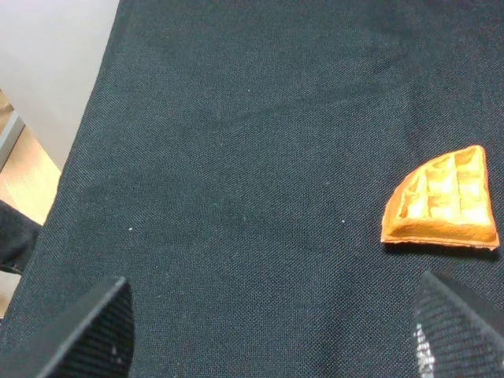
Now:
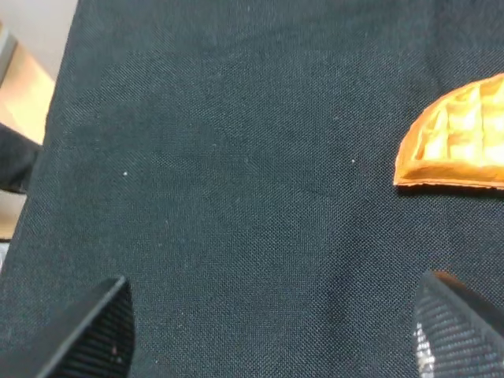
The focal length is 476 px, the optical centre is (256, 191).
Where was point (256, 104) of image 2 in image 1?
[254, 169]
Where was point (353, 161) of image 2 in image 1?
[343, 221]
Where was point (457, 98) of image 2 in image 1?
[434, 165]
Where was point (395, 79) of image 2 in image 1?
[379, 152]
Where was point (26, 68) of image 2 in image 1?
[30, 151]
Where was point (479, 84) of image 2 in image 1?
[453, 154]
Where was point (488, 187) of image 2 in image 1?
[468, 245]
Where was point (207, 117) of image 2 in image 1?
[209, 180]
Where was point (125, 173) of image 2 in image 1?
[130, 229]
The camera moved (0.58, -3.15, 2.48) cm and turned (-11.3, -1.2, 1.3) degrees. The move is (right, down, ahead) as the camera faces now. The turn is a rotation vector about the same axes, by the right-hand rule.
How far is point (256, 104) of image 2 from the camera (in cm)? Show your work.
Match in image 1: (254, 169)
Lens distortion: small
Corrected for the turn = (254, 169) rotated by (11.3, 1.2, -1.3) degrees = (262, 73)
Parallax in y = 73 - 104 = -31 px
Pixels from centre = 73 - 191 = -118 px
Depth = (focal length × move down - pixels from centre × move ahead) / parallax = (476 × (-3.15) - (-118) × 2.48) / (-31) = (-1499.4 - (-292.64)) / (-31) = -1206.76 / (-31) = 38.9 cm
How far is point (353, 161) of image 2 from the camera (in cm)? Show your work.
Match in image 1: (343, 221)
Lens distortion: small
Corrected for the turn = (343, 221) rotated by (11.3, 1.2, -1.3) degrees = (354, 124)
Parallax in y = 124 - 161 = -37 px
Pixels from centre = 124 - 191 = -67 px
Depth = (focal length × move down - pixels from centre × move ahead) / parallax = (476 × (-3.15) - (-67) × 2.48) / (-37) = (-1499.4 - (-166.16)) / (-37) = -1333.24 / (-37) = 36.0 cm
